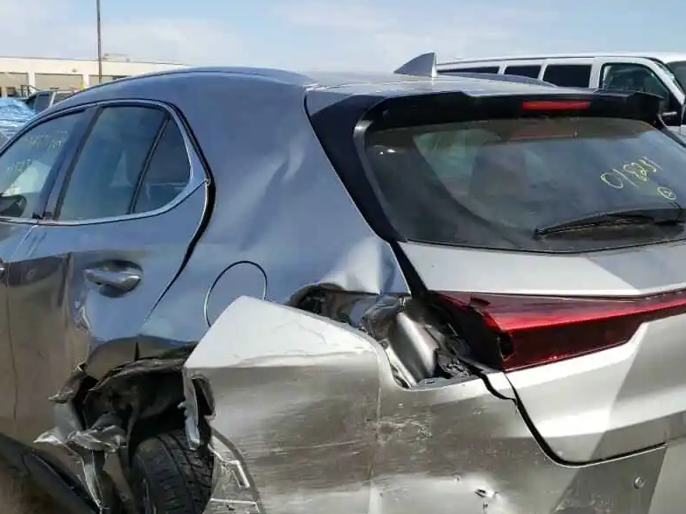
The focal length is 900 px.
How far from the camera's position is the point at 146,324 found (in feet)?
8.14

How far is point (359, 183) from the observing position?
2.17 m

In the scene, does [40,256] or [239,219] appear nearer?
[239,219]

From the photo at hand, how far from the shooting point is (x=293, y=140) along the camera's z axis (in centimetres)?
239

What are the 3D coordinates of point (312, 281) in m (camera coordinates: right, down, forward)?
(-0.07, 0.06, 2.07)

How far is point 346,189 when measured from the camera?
2181mm

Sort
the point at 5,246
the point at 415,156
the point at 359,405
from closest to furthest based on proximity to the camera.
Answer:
1. the point at 359,405
2. the point at 415,156
3. the point at 5,246

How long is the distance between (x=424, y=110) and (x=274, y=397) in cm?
91

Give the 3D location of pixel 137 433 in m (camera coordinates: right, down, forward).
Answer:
(-0.61, 0.52, 2.63)

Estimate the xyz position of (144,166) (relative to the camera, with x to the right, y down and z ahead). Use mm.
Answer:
(-632, -287, 2888)

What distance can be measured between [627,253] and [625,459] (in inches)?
19.4

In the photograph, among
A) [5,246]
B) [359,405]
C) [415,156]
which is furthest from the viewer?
[5,246]

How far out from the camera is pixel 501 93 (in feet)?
8.17

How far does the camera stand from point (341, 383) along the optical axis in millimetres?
1802

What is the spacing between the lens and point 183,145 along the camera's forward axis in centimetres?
274

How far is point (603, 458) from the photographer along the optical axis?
1954 millimetres

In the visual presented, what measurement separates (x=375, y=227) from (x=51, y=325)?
1.44 m

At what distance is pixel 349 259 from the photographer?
205 centimetres

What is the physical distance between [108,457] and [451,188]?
1.40m

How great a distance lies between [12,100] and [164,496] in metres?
22.8

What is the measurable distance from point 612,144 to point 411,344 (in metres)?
1.10

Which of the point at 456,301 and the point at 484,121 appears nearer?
the point at 456,301

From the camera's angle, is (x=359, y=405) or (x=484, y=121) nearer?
(x=359, y=405)
